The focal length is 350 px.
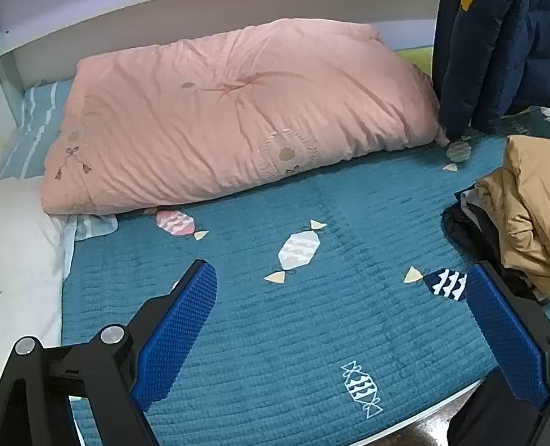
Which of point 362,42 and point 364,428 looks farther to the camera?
point 362,42

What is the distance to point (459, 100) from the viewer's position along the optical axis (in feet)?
2.053

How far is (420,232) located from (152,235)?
1.874 feet

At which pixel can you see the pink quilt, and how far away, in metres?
[240, 112], 0.709 metres

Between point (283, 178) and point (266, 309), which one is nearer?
point (266, 309)

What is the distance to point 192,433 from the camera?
452 millimetres

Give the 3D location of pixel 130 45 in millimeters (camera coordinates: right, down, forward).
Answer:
(-516, -566, 976)

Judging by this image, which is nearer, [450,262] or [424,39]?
[450,262]

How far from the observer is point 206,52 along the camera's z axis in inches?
32.83

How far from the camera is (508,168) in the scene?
52.2cm

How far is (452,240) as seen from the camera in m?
0.637

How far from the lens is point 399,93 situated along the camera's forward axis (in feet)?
2.363

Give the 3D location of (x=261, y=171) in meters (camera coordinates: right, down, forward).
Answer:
(-0.031, -0.110, 0.740)

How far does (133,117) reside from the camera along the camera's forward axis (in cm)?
69.8

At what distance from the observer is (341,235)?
27.02 inches

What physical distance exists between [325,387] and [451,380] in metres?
0.201

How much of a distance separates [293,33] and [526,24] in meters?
0.575

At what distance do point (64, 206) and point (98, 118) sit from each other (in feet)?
0.701
